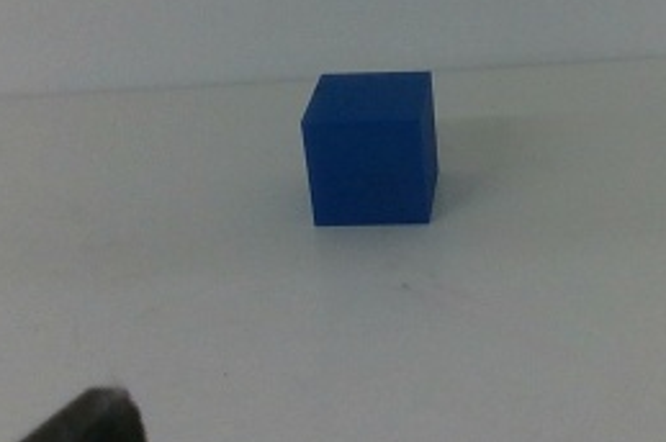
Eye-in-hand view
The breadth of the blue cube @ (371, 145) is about 5.4 cm.
